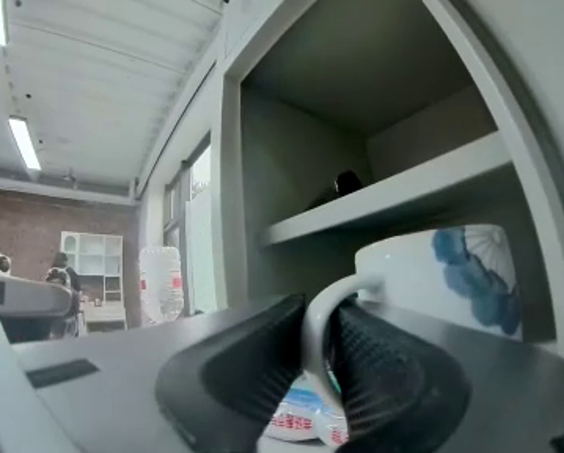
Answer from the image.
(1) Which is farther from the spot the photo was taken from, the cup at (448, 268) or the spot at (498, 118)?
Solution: The cup at (448, 268)
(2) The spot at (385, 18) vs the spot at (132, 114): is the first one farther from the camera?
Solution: No
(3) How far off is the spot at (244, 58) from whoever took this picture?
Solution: 25.5cm
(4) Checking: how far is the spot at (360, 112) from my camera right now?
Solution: 41.9cm
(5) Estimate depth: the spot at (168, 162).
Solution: 296.7cm
